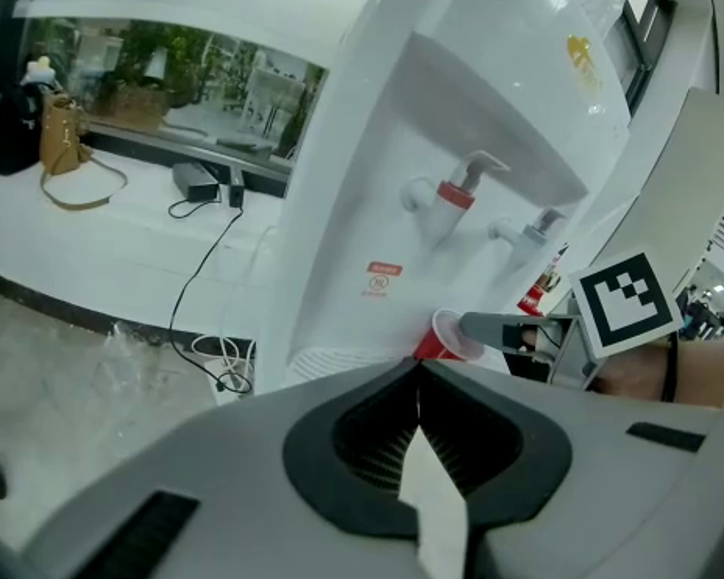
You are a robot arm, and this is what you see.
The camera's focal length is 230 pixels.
The depth at the spot at (211, 220) is 0.481 m.
Going straight from the spot at (461, 67) to the spot at (211, 220) covers 0.551 m.
Between the spot at (400, 347) and the spot at (330, 334), the lens is nearest to the spot at (330, 334).
Of the two, the spot at (461, 67) and the spot at (330, 230), the farther is the spot at (330, 230).
The z-distance from the camera to the spot at (468, 42) is 0.074 m.
The distance between the lens and the spot at (372, 46) is 0.077 m.
distance from the spot at (372, 46) to the spot at (400, 347) is roughly 0.304 m
